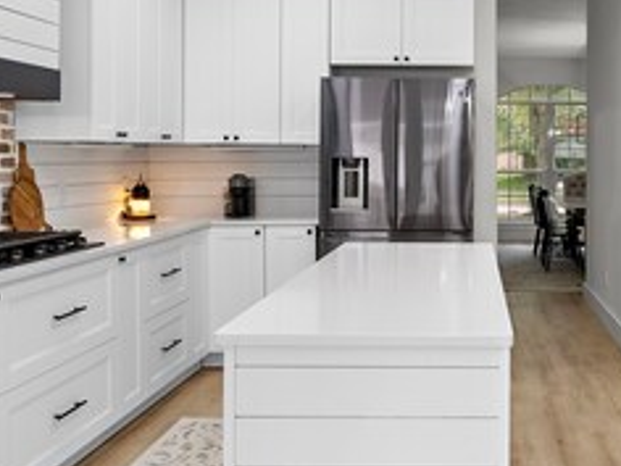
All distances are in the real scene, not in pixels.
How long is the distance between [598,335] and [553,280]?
2.42 meters

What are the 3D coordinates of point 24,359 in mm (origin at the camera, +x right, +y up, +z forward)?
(-961, -429, 3104)

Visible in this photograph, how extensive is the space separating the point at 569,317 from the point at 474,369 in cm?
465

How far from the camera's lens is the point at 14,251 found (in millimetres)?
3177

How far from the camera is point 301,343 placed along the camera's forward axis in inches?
67.8

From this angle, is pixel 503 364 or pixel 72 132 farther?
pixel 72 132

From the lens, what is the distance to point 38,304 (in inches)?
125

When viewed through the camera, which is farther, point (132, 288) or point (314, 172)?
point (314, 172)

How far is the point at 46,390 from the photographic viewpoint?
3.25m

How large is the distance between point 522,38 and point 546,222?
96.1 inches

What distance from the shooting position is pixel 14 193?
4121mm

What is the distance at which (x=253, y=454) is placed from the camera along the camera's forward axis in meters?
1.81

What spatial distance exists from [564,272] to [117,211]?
4.95m

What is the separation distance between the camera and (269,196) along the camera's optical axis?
5.46m

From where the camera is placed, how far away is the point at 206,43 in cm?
511

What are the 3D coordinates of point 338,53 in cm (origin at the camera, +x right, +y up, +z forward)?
(19, 113, 491)

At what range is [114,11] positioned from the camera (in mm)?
4359

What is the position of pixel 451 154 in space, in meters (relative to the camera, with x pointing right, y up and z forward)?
(0.85, 0.47, 4.54)

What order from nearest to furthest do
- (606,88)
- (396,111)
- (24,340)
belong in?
(24,340), (396,111), (606,88)

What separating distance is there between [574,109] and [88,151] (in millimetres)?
8140

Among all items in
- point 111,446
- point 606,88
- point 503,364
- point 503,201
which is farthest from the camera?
point 503,201

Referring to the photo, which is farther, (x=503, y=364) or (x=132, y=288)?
(x=132, y=288)

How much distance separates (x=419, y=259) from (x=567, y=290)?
183 inches
